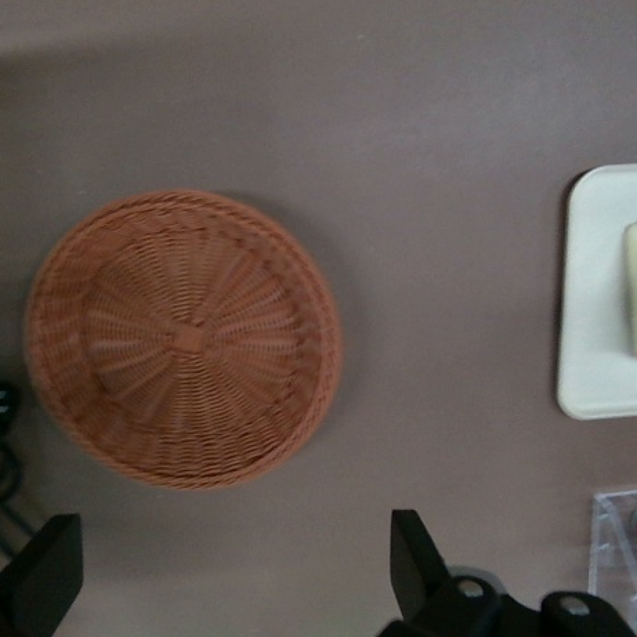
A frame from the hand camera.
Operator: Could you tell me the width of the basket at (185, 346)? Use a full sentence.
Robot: In reality, the basket at (185, 346) is 28.8 centimetres wide.
